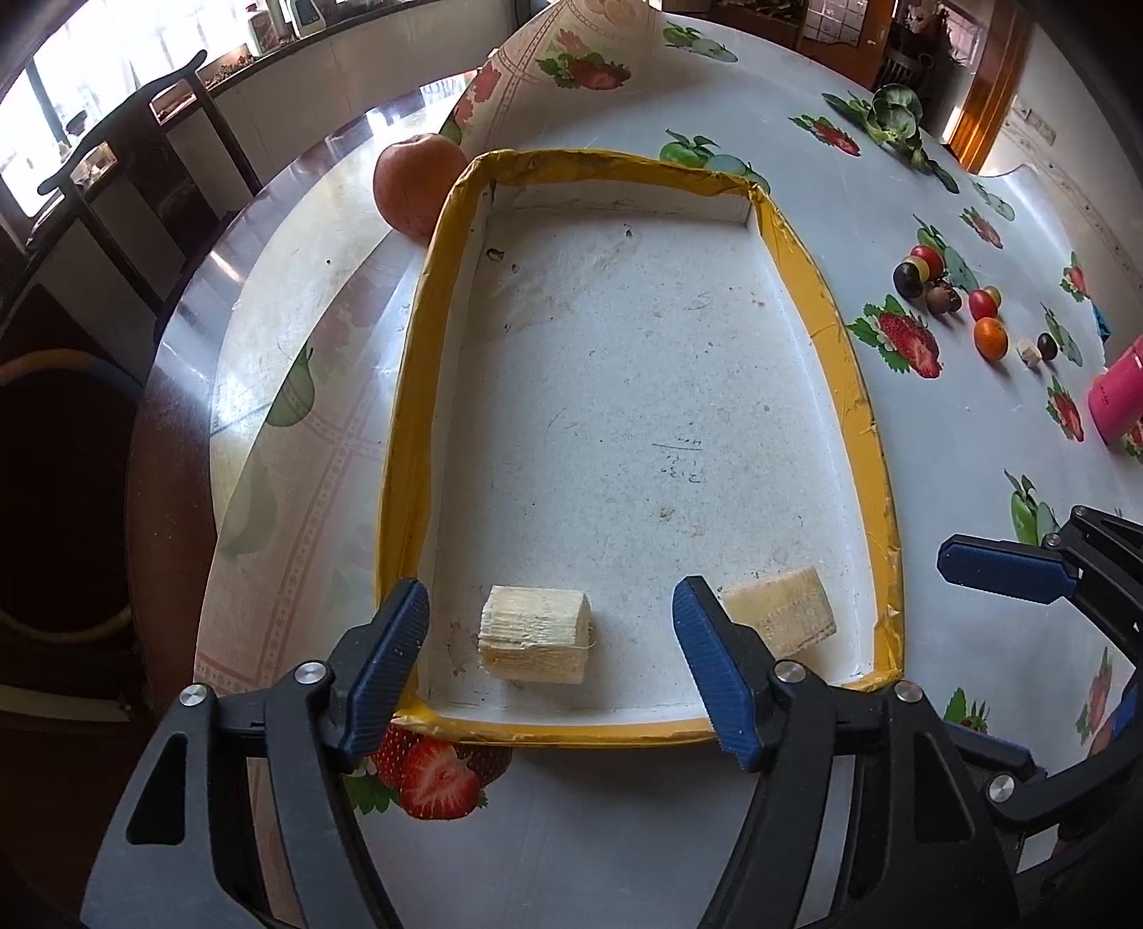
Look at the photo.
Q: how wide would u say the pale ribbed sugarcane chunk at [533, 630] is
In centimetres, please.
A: 3 centimetres
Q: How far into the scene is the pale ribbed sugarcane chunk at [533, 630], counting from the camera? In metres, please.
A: 0.13 metres
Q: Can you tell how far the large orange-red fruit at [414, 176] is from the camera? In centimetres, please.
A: 22 centimetres
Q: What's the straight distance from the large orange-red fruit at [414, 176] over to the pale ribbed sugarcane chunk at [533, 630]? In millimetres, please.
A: 257 millimetres
